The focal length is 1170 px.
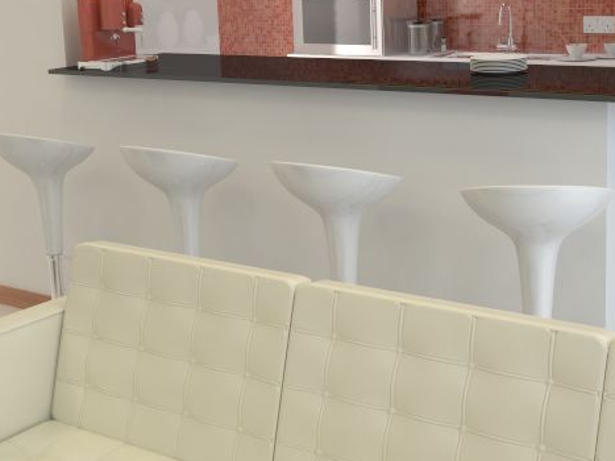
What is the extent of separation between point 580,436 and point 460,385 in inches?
11.2

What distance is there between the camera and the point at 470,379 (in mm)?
2509

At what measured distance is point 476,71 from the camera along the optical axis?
171 inches

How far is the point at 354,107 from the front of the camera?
4296mm

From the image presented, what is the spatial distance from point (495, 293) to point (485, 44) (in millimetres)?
3600

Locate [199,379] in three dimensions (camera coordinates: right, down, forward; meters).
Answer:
(-0.27, 0.37, 2.95)

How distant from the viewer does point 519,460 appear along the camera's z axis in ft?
7.96

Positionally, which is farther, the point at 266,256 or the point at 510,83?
the point at 266,256

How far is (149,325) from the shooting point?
3.06 meters

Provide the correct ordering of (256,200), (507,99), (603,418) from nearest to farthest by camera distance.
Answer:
(603,418)
(507,99)
(256,200)

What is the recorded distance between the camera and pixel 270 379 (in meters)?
2.82

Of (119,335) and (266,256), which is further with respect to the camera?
(266,256)

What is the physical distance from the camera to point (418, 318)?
2.59 meters

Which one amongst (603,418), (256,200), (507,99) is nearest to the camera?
(603,418)

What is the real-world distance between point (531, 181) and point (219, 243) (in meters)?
1.48

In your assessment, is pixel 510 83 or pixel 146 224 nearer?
pixel 510 83

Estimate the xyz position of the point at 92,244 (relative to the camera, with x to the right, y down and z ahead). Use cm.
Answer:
(-59, 4, 322)

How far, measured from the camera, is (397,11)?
7.38 m

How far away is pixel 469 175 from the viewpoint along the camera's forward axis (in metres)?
4.07

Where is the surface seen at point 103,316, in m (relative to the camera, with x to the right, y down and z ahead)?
(-0.55, 0.23, 3.16)

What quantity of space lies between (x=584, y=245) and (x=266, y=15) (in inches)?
195

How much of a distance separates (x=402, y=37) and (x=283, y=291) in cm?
490

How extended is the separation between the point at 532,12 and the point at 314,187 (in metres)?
3.82
